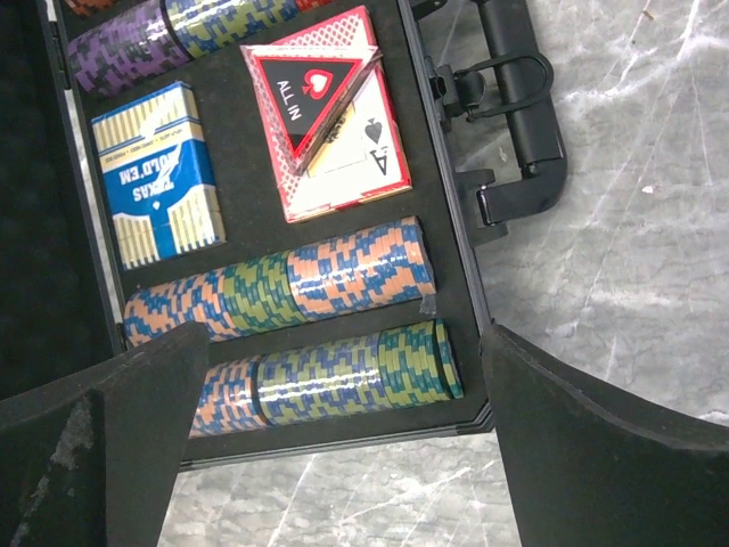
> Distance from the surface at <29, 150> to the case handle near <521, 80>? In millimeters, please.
281 millimeters
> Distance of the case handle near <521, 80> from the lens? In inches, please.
9.9 inches
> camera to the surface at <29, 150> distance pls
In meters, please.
0.287 meters
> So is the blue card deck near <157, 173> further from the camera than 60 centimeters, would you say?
no
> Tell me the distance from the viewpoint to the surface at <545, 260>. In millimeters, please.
275 millimeters
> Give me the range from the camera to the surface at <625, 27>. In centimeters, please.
25.8 centimeters
